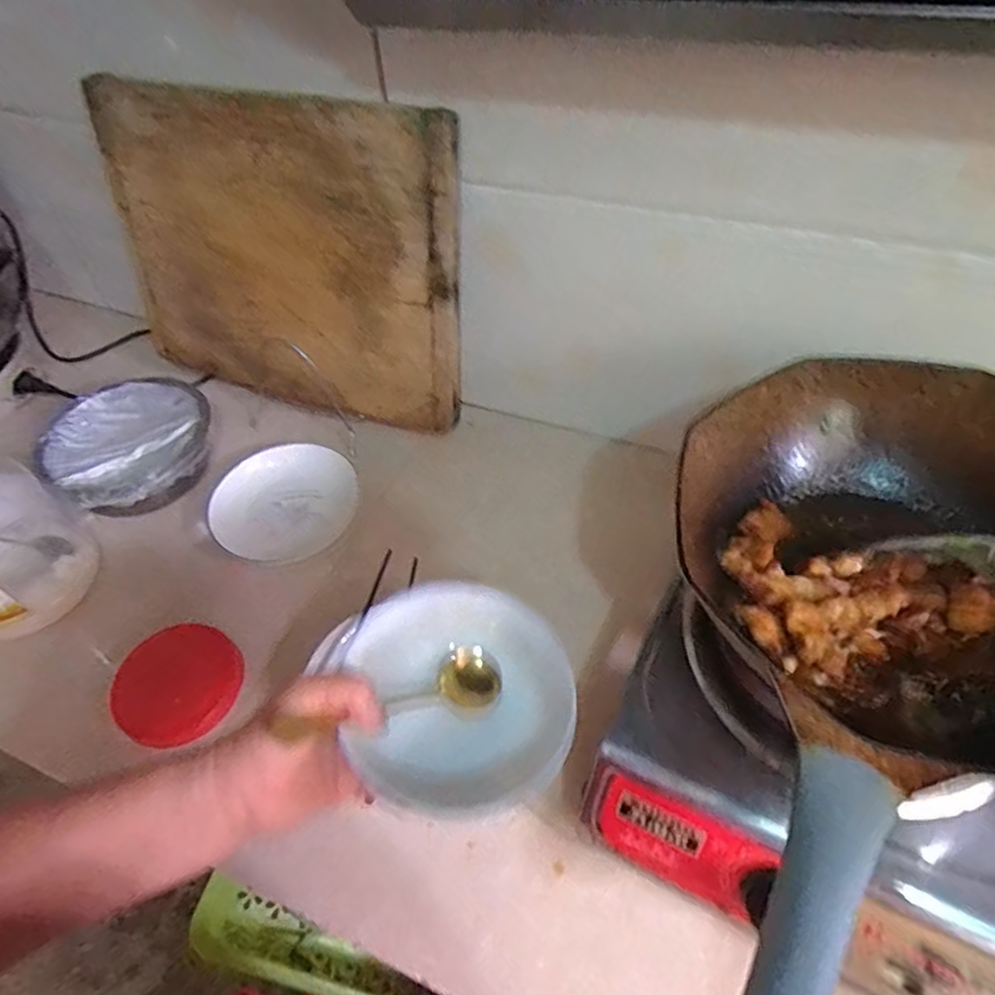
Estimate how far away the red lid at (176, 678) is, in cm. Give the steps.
Opposite edges: (110, 685), (243, 684)
Real size ≈ 12.8 cm
Apparent size = sqrt((243 - 110)^2 + (685 - 684)^2) = 133 px
Focal length ≈ 640 px
Distance from the camera = focal length * real size / apparent size = 640 * 12.8 / 133 = 61.6 cm
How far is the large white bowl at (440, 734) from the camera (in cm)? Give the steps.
Opposite edges: (333, 662), (570, 663)
Real size ≈ 14.6 cm
Apparent size = sqrt((570 - 333)^2 + (663 - 662)^2) = 237 px
Distance from the camera = focal length * real size / apparent size = 640 * 14.6 / 237 = 39.4 cm
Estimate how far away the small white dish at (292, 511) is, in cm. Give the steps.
Opposite edges: (206, 504), (358, 504)
Real size ≈ 17.9 cm
Apparent size = 358 - 206 = 152 px
Distance from the camera = focal length * real size / apparent size = 640 * 17.9 / 152 = 75.4 cm
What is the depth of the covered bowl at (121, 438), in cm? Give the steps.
Opposite edges: (35, 448), (210, 448)
Real size ≈ 20.9 cm
Apparent size = 210 - 35 = 175 px
Distance from the camera = focal length * real size / apparent size = 640 * 20.9 / 175 = 76.4 cm
